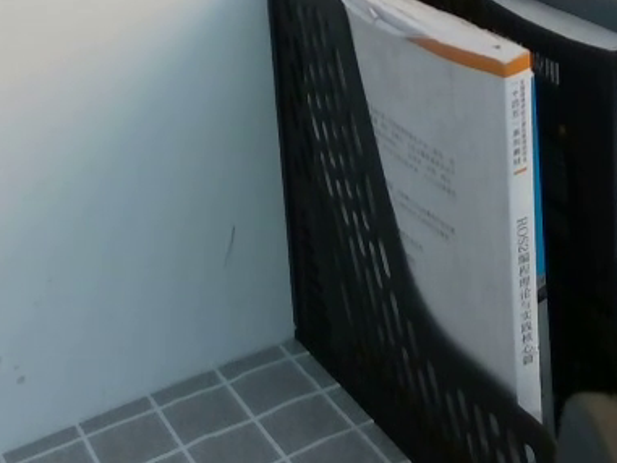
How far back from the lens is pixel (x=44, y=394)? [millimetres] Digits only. 618
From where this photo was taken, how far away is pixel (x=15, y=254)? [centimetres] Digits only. 56.9
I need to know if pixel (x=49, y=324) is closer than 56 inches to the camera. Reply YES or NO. YES
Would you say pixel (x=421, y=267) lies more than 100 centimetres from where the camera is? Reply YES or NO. NO
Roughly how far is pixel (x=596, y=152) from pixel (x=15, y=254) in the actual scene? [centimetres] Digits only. 32.7
